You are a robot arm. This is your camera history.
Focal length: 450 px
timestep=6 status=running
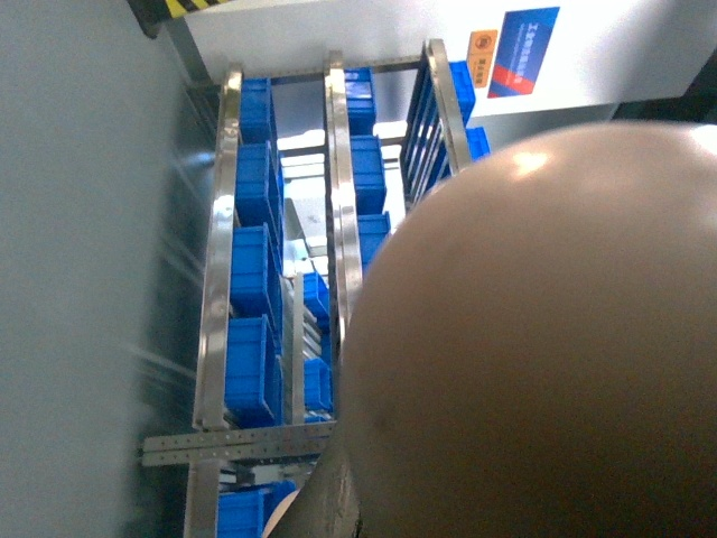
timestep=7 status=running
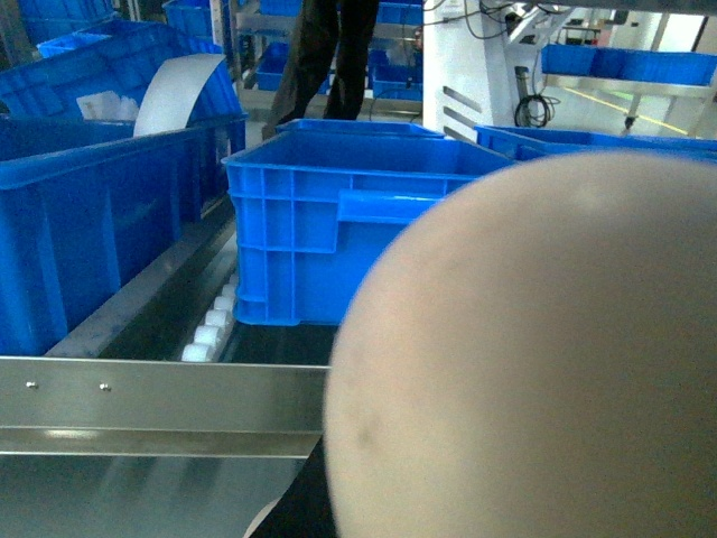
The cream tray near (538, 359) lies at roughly 5.9 cm from the camera.
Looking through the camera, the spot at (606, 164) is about 7.4 cm away.
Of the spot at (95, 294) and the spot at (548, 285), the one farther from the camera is the spot at (95, 294).
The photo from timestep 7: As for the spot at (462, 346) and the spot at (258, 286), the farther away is the spot at (258, 286).
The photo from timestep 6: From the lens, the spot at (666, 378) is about 5.5 cm away.
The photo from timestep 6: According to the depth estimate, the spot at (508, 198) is 6.9 cm from the camera.
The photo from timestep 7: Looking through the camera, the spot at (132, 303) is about 45.7 cm away.
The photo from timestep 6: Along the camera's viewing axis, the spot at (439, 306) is 6.6 cm out.
